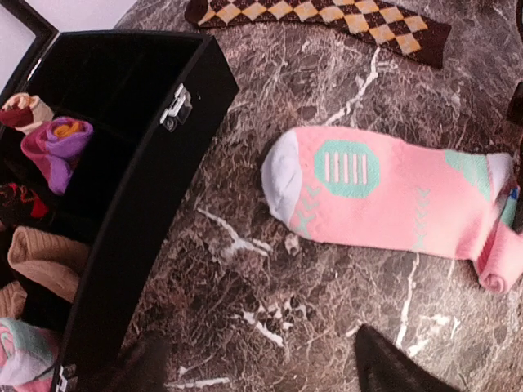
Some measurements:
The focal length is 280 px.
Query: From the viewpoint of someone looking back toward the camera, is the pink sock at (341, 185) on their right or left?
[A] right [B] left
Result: B
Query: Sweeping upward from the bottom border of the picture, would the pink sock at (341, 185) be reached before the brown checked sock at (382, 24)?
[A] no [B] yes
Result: B
